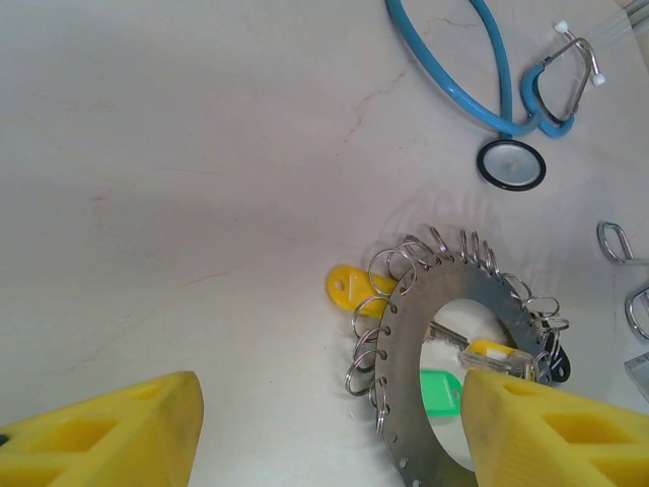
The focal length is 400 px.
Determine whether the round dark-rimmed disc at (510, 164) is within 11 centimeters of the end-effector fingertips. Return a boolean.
false

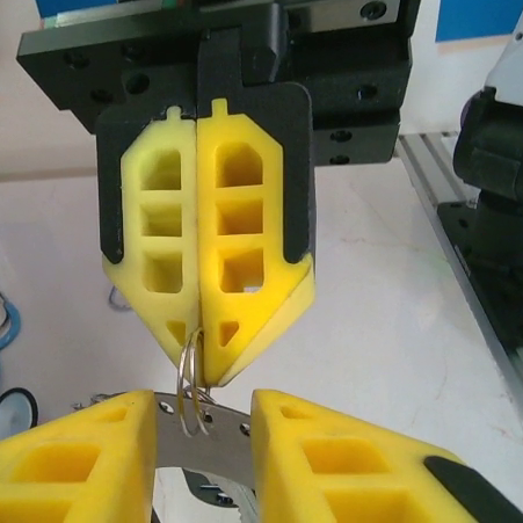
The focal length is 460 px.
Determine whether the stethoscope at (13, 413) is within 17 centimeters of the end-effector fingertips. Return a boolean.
false

